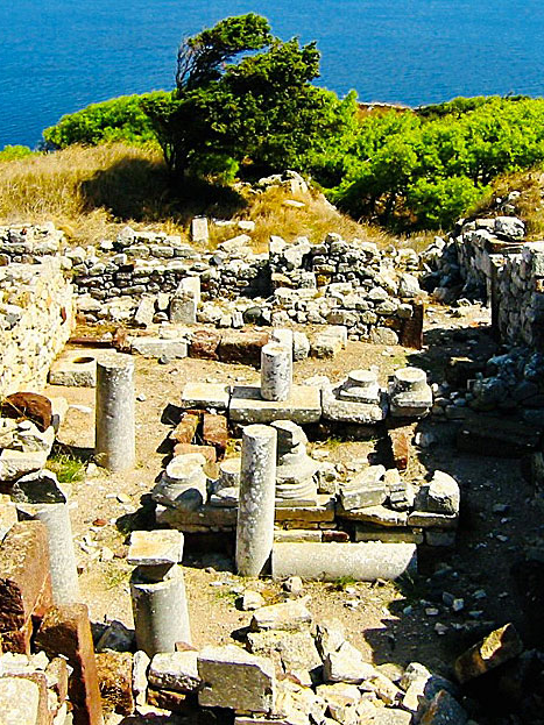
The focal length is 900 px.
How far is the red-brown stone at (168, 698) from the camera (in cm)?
722.7
